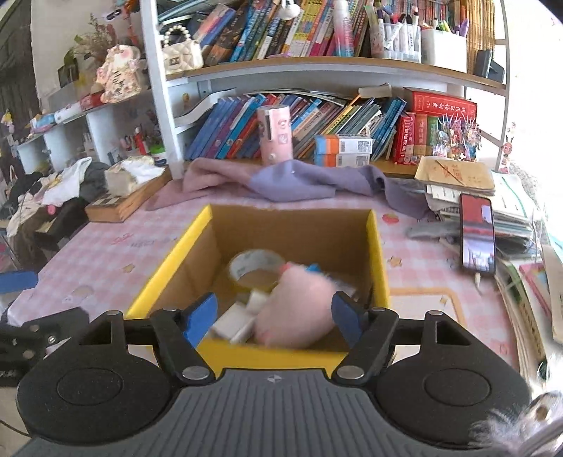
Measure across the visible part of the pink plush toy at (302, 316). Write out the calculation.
Real size: about 7.6 cm
Endpoints: (269, 296), (328, 331)
Size in pixels = sqrt((328 - 269)^2 + (331 - 296)^2) = 69 px
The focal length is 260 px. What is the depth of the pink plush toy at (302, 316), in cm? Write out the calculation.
Distance from the camera = focal length * real size / size in pixels = 260 * 7.6 / 69 = 28.6 cm
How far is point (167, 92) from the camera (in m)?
0.61
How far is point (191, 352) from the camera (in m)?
0.07
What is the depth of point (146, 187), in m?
0.68
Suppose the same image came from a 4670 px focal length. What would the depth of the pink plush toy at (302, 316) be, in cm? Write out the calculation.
Distance from the camera = focal length * real size / size in pixels = 4670 * 7.6 / 69 = 514.4 cm
